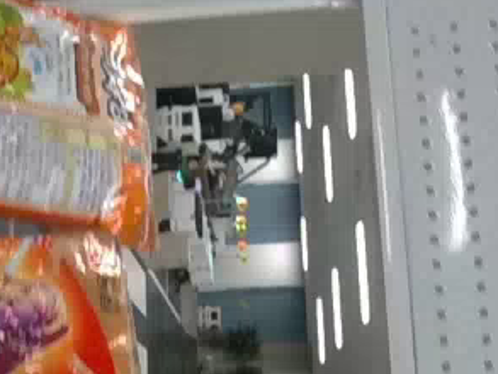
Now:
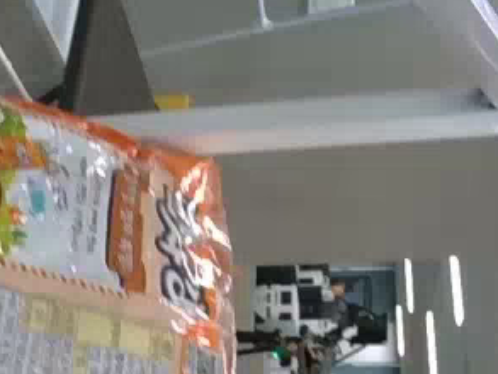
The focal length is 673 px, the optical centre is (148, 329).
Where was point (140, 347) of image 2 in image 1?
[100, 145]
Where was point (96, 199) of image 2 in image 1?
[67, 61]
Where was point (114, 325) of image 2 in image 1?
[86, 134]
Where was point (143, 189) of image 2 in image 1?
[92, 51]
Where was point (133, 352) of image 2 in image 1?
[97, 148]
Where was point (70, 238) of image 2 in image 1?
[57, 86]
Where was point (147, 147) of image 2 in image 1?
[89, 22]
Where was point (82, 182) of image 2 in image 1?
[59, 51]
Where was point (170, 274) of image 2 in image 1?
[112, 103]
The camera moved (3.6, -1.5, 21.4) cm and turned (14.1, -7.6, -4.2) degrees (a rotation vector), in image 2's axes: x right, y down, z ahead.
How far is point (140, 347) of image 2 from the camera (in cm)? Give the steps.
Match in image 1: (100, 145)
Lens distortion: small
Without the rotation = (100, 145) rotated by (-14.1, 7.6, 4.2) degrees = (197, 315)
Disparity in x = 197 - 140 = 57 px
Pixels from centre = 197 - 148 = 49 px
Depth = (focal length · move right - pixels from centre · move ahead) / disparity = (673 · 3.6 - 49 · 21.4) / 57 = (2422.8 - 1048.6) / 57 = 1374.2 / 57 = 24.1 cm
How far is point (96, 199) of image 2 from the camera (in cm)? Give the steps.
Match in image 1: (67, 61)
Lens distortion: small
Without the rotation = (67, 61) rotated by (-14.1, 7.6, 4.2) degrees = (172, 238)
Disparity in x = 172 - 96 = 76 px
Pixels from centre = 172 - 148 = 24 px
Depth = (focal length · move right - pixels from centre · move ahead) / disparity = (673 · 3.6 - 24 · 21.4) / 76 = (2422.8 - 513.6) / 76 = 1909.2 / 76 = 25.1 cm
